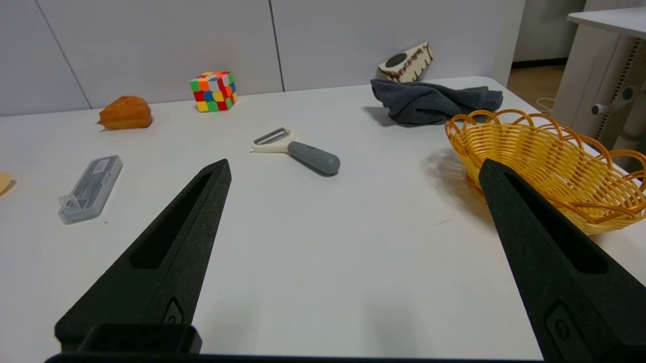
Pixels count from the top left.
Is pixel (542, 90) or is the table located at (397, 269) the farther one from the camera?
Pixel (542, 90) lies farther out.
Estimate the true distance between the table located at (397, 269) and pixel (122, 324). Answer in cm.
It's about 22.7 centimeters.
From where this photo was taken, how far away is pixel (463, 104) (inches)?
I'd estimate 17.6 inches.
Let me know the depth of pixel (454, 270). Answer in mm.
It's roughly 254 millimeters from the lens.
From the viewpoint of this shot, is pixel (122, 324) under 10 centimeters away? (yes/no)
Yes.
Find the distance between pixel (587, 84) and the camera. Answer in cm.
107.6 centimeters, roughly.
